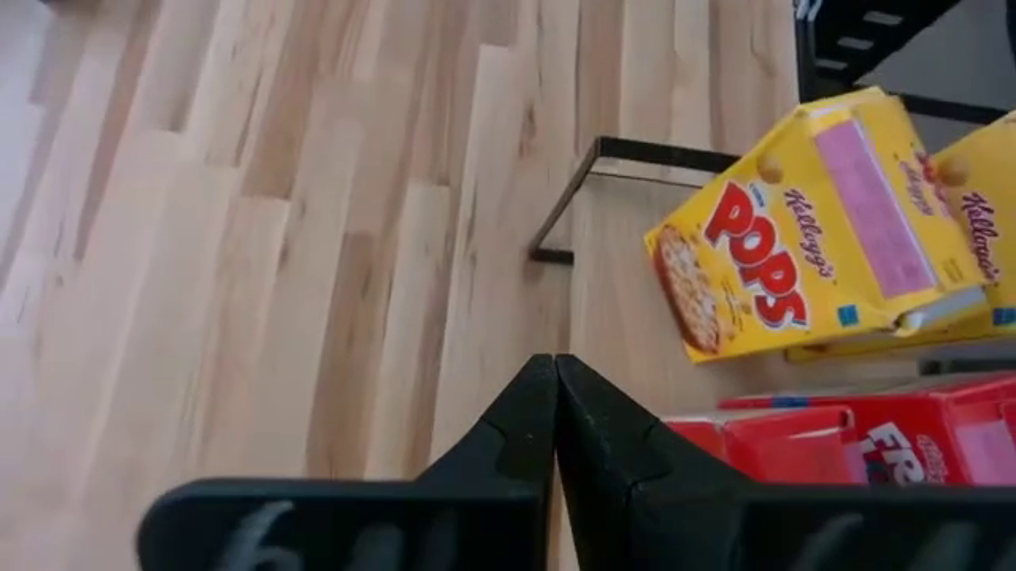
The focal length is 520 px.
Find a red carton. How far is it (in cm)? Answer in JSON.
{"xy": [932, 421], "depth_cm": 15.0}
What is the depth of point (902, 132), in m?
0.160
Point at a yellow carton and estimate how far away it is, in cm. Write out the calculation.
Pixel: (810, 252)
Edge pixels: (765, 137), (844, 336)
Size in pixels = sqrt((844 - 765)^2 + (336 - 137)^2) = 214 px
Real size ≈ 7.4 cm
Distance from the camera = focal length * real size / size in pixels = 520 * 7.4 / 214 = 18.0 cm
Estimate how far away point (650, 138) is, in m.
0.472
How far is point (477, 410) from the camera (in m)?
0.393
